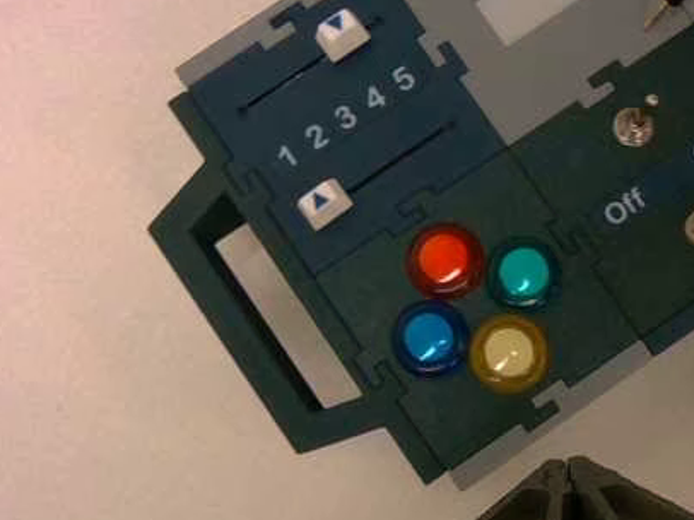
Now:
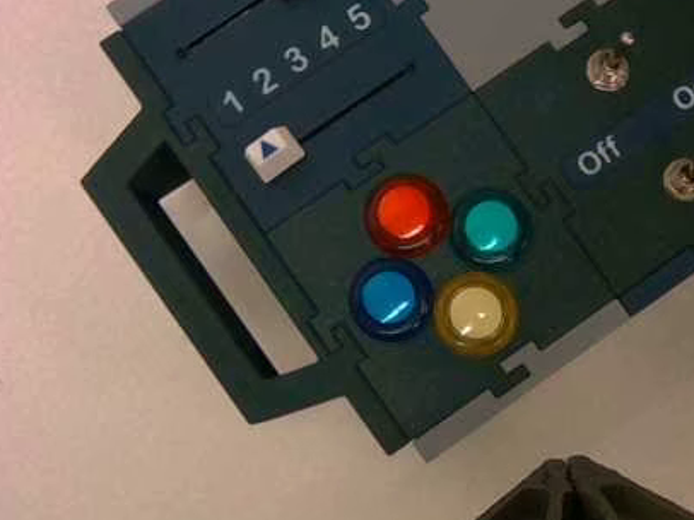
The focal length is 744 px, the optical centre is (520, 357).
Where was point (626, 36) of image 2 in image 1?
[651, 97]
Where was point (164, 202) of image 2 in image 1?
[221, 246]
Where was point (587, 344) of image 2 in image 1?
[612, 382]
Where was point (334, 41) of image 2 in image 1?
[380, 101]
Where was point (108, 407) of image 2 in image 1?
[159, 435]
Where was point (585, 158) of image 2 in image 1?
[612, 208]
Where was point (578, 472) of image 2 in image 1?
on the gripper
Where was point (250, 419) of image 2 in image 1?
[296, 450]
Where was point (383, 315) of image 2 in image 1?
[422, 353]
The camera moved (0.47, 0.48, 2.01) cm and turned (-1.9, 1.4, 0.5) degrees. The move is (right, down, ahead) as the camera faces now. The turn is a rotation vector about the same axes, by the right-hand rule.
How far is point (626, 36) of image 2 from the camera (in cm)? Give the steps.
Match in image 1: (651, 97)
Lens distortion: small
Corrected for the turn = (651, 97) rotated by (1.9, -1.4, -0.5) degrees = (631, 69)
Shift in y = 69 − 36 = 33 px
Pixels from centre = 69 − 357 = -288 px
Depth = (focal length × move down − pixels from centre × move ahead) ÷ shift = (744 × 0.48 − (-288) × 2.01) ÷ 33 = (357.12 − (-578.88)) ÷ 33 = 936 ÷ 33 = 28.4 cm
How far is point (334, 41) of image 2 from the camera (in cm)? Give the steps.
Match in image 1: (380, 101)
Lens distortion: small
Corrected for the turn = (380, 101) rotated by (1.9, -1.4, -0.5) degrees = (357, 73)
Shift in y = 73 − 41 = 32 px
Pixels from centre = 73 − 357 = -284 px
Depth = (focal length × move down − pixels from centre × move ahead) ÷ shift = (744 × 0.48 − (-284) × 2.01) ÷ 32 = (357.12 − (-570.84)) ÷ 32 = 927.96 ÷ 32 = 29.0 cm
